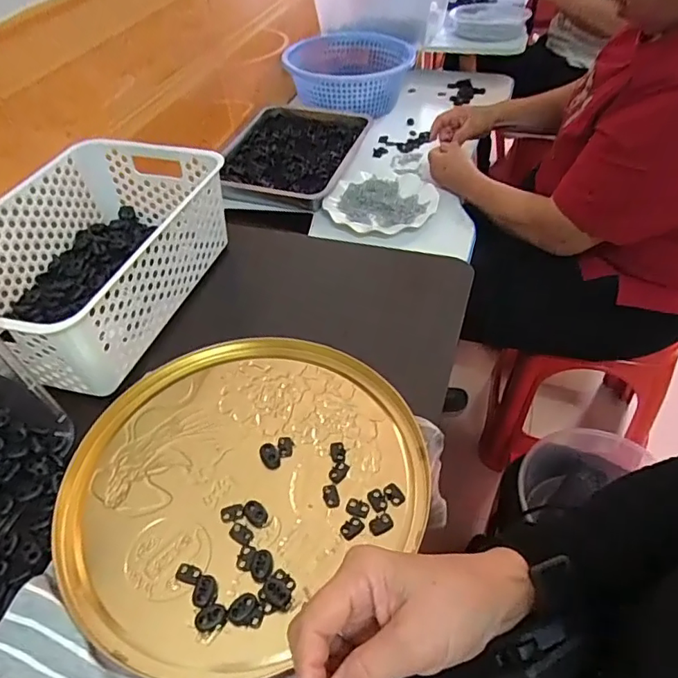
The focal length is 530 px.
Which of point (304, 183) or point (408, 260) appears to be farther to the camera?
point (304, 183)

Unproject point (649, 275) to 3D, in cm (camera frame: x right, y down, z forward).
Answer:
(45.3, -9.2, 77.6)

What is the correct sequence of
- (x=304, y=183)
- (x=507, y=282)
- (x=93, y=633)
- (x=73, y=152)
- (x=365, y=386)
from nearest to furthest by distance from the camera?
(x=93, y=633) → (x=365, y=386) → (x=73, y=152) → (x=507, y=282) → (x=304, y=183)

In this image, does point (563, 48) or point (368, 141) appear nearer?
point (368, 141)

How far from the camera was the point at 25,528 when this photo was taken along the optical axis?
432 mm

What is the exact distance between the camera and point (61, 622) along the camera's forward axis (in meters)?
0.37

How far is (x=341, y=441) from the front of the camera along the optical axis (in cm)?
46.8

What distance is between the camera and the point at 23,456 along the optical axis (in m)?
0.46

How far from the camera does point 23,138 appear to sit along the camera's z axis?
0.62 metres

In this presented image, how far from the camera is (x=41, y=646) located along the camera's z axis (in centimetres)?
36.3

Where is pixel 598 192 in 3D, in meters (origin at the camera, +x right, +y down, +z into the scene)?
(0.344, -0.194, 0.708)

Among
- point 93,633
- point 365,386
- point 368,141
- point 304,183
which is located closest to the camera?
point 93,633

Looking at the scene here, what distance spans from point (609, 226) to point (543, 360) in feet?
1.28

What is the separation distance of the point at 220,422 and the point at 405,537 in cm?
19.4

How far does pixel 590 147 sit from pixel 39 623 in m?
0.77

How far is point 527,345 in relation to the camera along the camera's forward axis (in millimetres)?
970

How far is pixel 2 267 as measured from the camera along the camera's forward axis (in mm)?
590

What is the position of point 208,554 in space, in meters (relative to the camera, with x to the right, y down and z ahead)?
(-0.100, 0.164, 0.406)

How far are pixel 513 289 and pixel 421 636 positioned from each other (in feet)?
2.22

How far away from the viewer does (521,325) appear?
35.84 inches

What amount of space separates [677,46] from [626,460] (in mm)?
594

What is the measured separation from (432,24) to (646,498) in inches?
53.64

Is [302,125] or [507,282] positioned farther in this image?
[302,125]
